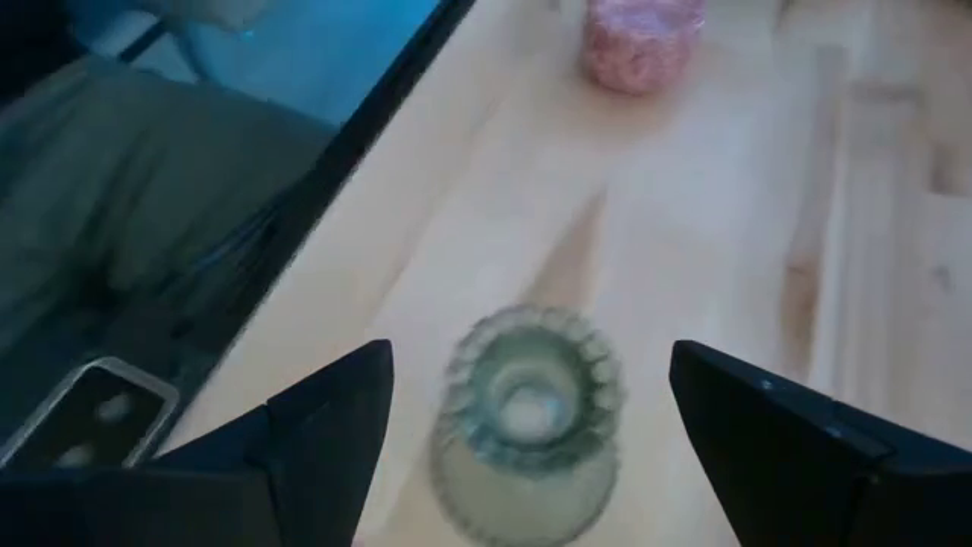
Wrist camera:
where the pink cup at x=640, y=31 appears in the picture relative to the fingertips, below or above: Above
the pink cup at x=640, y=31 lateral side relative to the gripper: Right
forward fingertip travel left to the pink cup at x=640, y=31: 7 inches
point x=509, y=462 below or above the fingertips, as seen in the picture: Below
